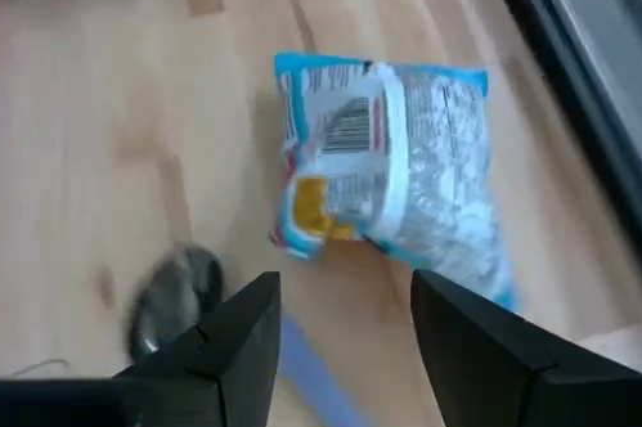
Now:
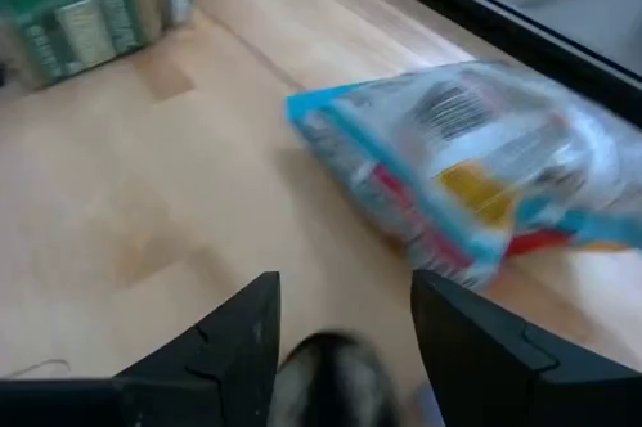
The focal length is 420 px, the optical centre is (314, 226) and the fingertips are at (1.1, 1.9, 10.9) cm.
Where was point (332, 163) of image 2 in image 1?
[283, 124]
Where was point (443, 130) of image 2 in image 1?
[327, 143]
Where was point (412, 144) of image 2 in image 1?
[313, 142]
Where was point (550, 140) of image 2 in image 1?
[369, 188]
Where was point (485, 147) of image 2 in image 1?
[339, 171]
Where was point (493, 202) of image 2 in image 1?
[314, 215]
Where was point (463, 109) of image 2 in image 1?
[351, 132]
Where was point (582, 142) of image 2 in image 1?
[383, 198]
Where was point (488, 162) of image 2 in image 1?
[331, 184]
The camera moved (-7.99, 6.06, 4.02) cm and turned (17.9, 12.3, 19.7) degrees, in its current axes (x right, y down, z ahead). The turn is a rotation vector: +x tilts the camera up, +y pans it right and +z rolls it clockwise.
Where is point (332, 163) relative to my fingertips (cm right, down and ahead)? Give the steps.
Same point in image 1: (283, 124)
Lens distortion: small
With the camera's turn undone = (283, 124) rotated by (-17.9, -12.3, -19.7) degrees = (181, 286)
Shift in x = 181 - 332 = -151 px
Pixels from centre = 181 - 314 = -133 px
Depth = (focal length × move right - pixels from centre × move ahead) / shift = (420 × (-7.99) - (-133) × 4.02) / (-151) = (-3355.8 - (-534.66)) / (-151) = -2821.14 / (-151) = 18.7 cm
Right of the camera = (x - centre x) × depth / focal length = (332 - 314) × 18.7 / 420 = 0.8 cm
Down from the camera = (y - centre y) × depth / focal length = (163 - 226) × 18.7 / 420 = -2.8 cm
Offset = (right, down, depth) - fingertips = (0.8, -2.8, 18.7) - (1.1, 1.9, 10.9) = (-0.3, -4.7, 7.8) cm
Would the fingertips close on that exact spot? no
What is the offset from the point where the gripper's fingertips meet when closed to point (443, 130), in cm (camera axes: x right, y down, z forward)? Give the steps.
Same point in image 1: (327, 143)
Lens distortion: small
With the camera's turn undone = (327, 143) rotated by (-17.9, -12.3, -19.7) degrees = (231, 289)
Shift in x = 231 - 443 = -212 px
Pixels from centre = 231 - 314 = -83 px
Depth = (focal length × move right - pixels from centre × move ahead) / shift = (420 × (-7.99) - (-83) × 4.02) / (-212) = (-3355.8 - (-333.66)) / (-212) = -3022.14 / (-212) = 14.3 cm
Right of the camera = (x - centre x) × depth / focal length = (443 - 314) × 14.3 / 420 = 4.4 cm
Down from the camera = (y - centre y) × depth / focal length = (130 - 226) × 14.3 / 420 = -3.3 cm
Offset = (right, down, depth) - fingertips = (4.4, -3.3, 14.3) - (1.1, 1.9, 10.9) = (3.3, -5.2, 3.4) cm
Would the fingertips close on that exact spot? no
